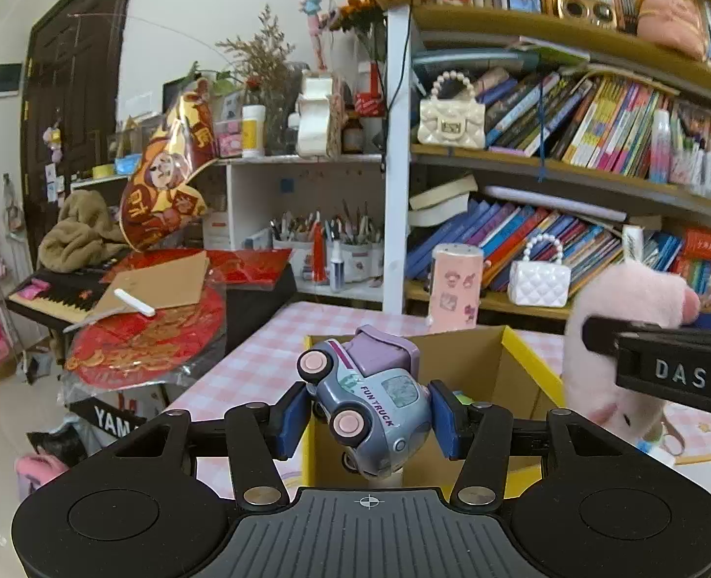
Prompt: How far is the soft pink plush pig at (613, 297) from me, looking through this camera?
[A] 103 cm
[B] 28 cm
[C] 54 cm
[D] 15 cm
Response: D

Prompt: How far is point (397, 394) from me, looking through this camera?
[A] 26 cm
[B] 12 cm
Response: B

Prompt: How far is point (173, 443) from me, looking through this camera?
[A] 5 cm
[B] 7 cm
Response: B

Prompt: How far is point (91, 128) from me, looking through this camera?
[A] 213 cm
[B] 686 cm
[C] 118 cm
[D] 382 cm
Response: C

Prompt: How far is point (404, 576) from me, looking through this camera?
[A] 6 cm
[B] 4 cm
Response: B

